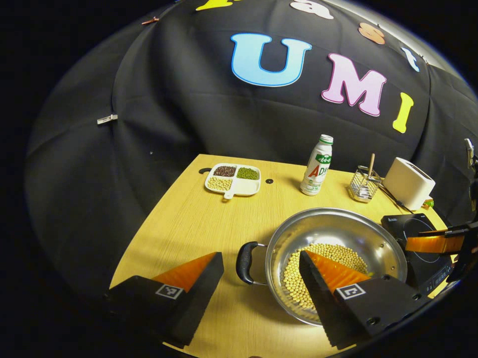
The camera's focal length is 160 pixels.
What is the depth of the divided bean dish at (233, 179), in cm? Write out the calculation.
Physical size ≈ 16.4 cm
Edges: (205, 181), (260, 181)
Size in pixels = 260 - 205 = 55 px
Depth = focal length · physical size / size in pixels = 160 · 16.4 / 55 = 47.7 cm
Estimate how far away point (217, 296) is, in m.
0.19
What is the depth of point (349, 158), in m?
0.74
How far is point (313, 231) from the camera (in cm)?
30.6
